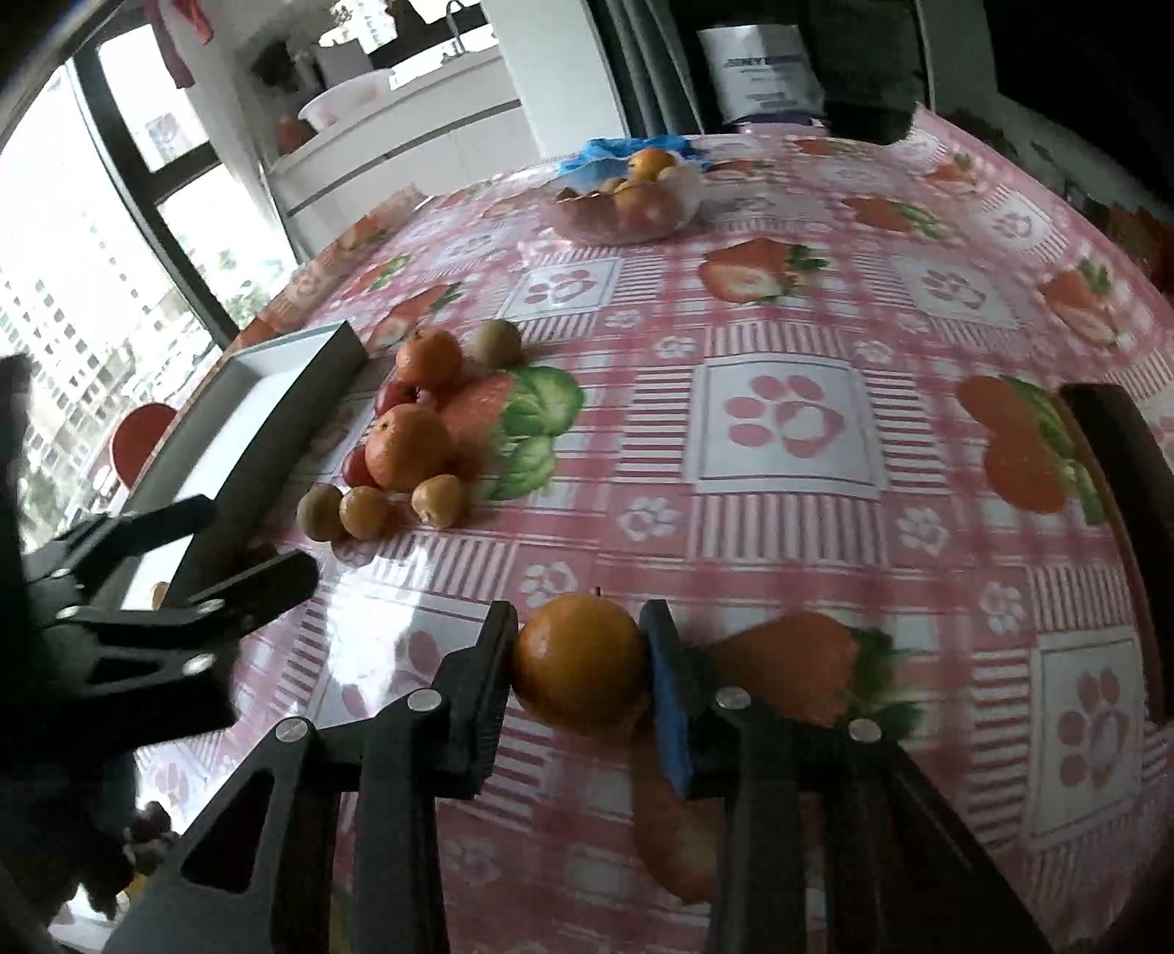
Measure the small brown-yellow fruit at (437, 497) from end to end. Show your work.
Physical size: about 2.0 cm
Endpoints: (426, 480), (455, 523)
Apparent size = sqrt((455 - 426)^2 + (523 - 480)^2) = 52 px
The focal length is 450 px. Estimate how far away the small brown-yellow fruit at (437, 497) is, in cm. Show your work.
Distance = focal length * physical size / apparent size = 450 * 2.0 / 52 = 17.3 cm
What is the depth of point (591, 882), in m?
0.091
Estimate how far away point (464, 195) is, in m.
0.551
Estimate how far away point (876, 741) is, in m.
0.057
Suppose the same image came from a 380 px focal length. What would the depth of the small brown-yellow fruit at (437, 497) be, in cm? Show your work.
Distance = focal length * physical size / apparent size = 380 * 2.0 / 52 = 14.6 cm
